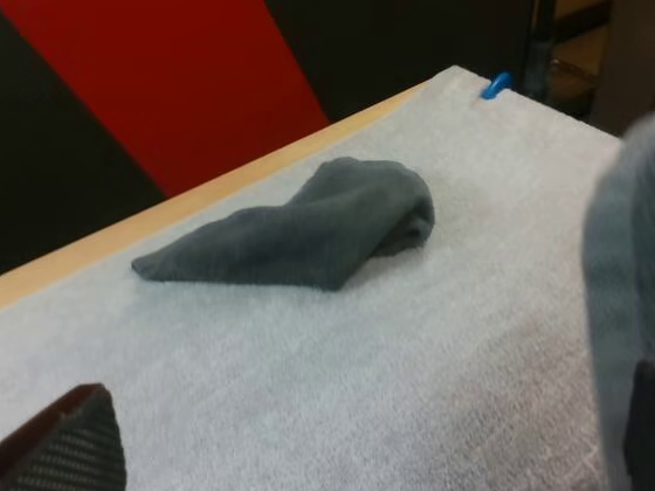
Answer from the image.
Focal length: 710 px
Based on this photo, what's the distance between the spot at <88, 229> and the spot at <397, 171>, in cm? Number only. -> 61.2
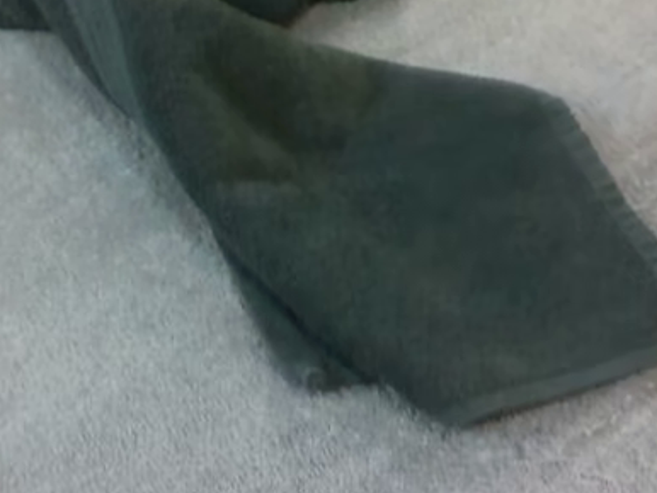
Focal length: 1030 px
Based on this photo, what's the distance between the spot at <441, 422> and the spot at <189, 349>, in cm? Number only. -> 10.9
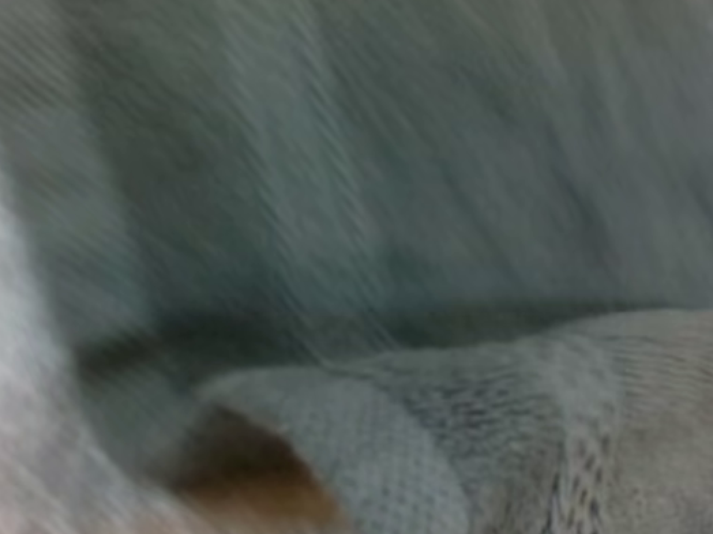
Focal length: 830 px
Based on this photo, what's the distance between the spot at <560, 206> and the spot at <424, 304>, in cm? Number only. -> 3.8
